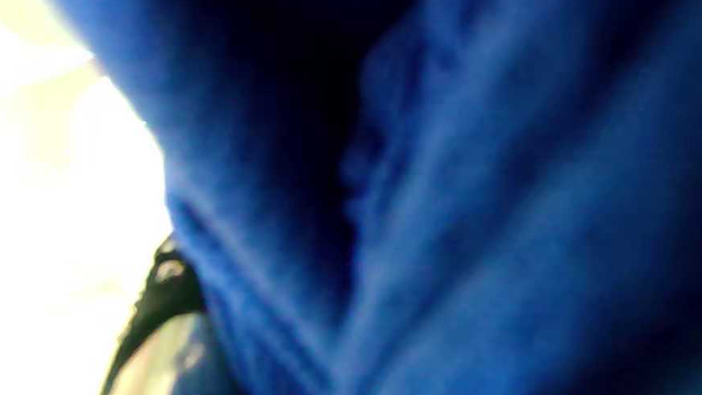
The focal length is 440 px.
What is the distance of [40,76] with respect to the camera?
0.33 meters

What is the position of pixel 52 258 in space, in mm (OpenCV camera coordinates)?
(-183, 37, 301)

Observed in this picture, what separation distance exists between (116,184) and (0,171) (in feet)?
0.22

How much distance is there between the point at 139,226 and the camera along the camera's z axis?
31.1cm

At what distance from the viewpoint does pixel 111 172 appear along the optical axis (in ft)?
1.04

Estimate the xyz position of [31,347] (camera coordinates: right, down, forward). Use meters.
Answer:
(-0.183, 0.086, 0.286)

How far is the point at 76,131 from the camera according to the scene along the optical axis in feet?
1.06

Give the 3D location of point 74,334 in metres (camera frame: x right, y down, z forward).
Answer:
(-0.163, 0.081, 0.291)

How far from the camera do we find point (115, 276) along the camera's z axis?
30.3cm

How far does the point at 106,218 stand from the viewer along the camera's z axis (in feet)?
1.02

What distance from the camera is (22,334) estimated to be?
287 mm

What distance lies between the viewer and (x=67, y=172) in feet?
1.03

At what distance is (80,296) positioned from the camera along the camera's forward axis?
29.8 cm
